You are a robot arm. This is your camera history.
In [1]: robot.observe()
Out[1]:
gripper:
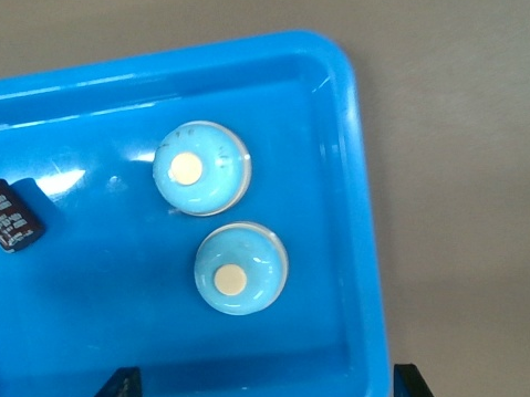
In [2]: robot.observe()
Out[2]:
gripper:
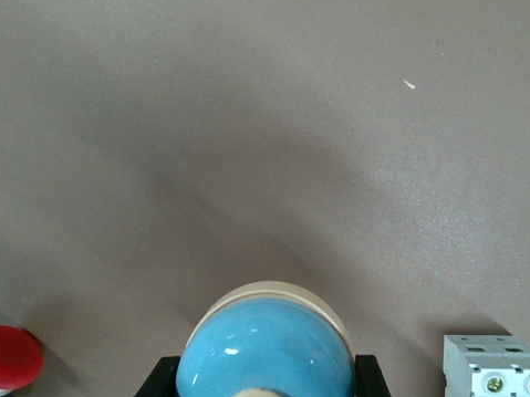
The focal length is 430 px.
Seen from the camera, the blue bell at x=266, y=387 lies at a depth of 11.9 cm.
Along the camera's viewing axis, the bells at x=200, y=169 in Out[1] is 26.9 cm out.
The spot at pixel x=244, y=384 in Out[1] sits 31.2 cm from the camera.
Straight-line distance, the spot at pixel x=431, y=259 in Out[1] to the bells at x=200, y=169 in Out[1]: 16.7 cm.
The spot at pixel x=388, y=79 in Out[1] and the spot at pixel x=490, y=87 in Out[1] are 6.9 cm apart.
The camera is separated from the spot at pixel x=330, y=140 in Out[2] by 21.1 cm.
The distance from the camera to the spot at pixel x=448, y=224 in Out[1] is 28.7 cm.
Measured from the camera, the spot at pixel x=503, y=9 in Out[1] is 27.5 cm away.
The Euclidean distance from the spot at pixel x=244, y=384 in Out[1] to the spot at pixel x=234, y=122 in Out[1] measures 19.1 cm.
